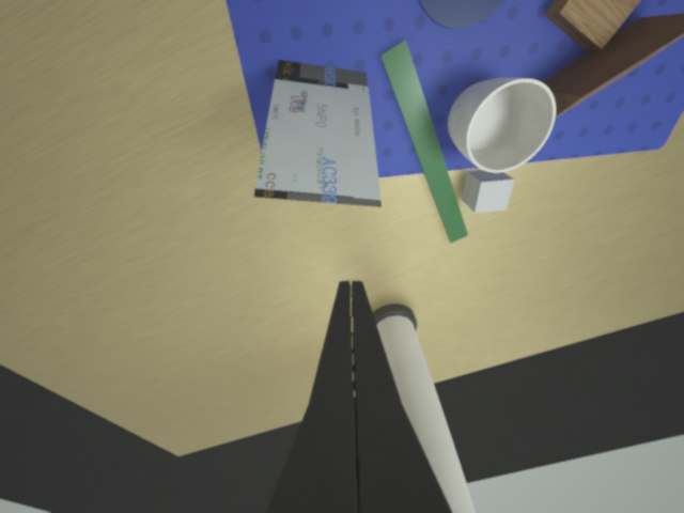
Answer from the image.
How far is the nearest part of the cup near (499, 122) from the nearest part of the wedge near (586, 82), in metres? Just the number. 0.021
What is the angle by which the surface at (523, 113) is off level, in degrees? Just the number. 83
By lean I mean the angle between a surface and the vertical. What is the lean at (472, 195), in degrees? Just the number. 1
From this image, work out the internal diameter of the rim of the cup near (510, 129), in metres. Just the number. 0.083
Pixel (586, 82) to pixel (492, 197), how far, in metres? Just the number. 0.136
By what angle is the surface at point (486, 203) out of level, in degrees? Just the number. 0
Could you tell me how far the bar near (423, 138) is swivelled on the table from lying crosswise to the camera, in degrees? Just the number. 62
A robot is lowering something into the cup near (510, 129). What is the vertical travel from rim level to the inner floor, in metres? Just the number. 0.062
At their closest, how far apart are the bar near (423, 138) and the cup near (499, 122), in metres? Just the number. 0.015
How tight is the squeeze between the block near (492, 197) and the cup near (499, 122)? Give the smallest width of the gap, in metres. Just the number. 0.024
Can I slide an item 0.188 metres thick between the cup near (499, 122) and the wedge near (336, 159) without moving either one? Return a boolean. False
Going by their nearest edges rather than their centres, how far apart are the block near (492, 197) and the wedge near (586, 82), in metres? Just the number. 0.067
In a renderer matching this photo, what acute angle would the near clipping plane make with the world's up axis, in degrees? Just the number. 55
